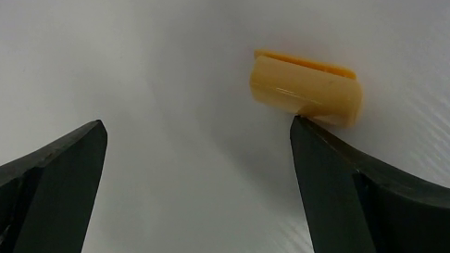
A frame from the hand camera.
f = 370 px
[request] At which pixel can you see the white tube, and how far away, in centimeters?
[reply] I can't answer that: there isn't a white tube in the photo.
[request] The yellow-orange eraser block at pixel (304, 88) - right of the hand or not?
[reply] yes
